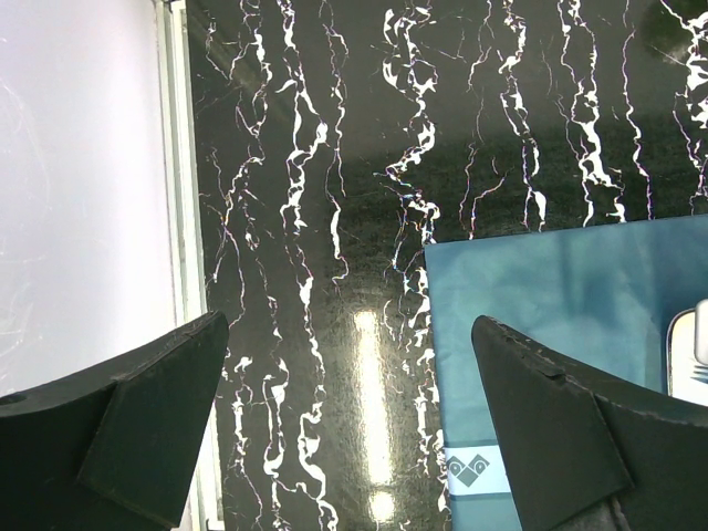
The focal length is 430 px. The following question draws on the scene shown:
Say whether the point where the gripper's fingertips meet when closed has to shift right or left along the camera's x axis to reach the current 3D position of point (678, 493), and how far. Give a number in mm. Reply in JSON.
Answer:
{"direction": "right", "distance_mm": 46}

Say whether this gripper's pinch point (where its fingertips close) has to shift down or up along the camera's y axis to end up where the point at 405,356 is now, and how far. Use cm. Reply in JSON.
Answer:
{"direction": "down", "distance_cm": 6.6}

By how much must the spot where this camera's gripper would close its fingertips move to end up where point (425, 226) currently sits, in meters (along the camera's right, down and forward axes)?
(0.070, -0.062, 0.273)

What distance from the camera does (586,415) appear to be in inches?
3.11

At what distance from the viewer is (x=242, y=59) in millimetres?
457

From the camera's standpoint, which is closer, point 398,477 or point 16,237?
point 16,237

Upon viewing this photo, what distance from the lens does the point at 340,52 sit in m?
0.44

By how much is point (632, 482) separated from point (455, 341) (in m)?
0.35

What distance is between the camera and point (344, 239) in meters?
0.43

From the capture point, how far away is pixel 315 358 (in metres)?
0.44

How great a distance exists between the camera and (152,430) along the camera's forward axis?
0.316ft

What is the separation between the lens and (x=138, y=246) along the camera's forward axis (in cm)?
44.3

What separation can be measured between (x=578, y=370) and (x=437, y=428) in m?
0.35

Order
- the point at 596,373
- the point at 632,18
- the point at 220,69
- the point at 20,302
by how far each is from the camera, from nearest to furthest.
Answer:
the point at 596,373 < the point at 20,302 < the point at 632,18 < the point at 220,69

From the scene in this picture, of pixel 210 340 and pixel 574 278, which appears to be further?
pixel 574 278

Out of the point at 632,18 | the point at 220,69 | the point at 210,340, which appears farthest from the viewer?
the point at 220,69

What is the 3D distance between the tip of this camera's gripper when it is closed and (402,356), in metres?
0.29

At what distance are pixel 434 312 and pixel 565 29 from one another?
29.6 centimetres

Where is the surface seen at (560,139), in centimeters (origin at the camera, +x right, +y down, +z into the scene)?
(19.2, -12.2, 40.2)

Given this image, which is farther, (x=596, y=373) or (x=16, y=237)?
(x=16, y=237)

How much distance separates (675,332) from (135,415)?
0.41 metres

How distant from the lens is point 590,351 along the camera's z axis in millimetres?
393

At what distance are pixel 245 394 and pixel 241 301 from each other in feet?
0.32

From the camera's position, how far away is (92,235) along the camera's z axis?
0.38 meters

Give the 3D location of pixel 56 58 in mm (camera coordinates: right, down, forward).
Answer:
(-251, -178, 359)

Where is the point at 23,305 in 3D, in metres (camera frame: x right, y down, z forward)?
(-0.244, 0.027, 0.314)

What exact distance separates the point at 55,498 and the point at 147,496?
0.03m
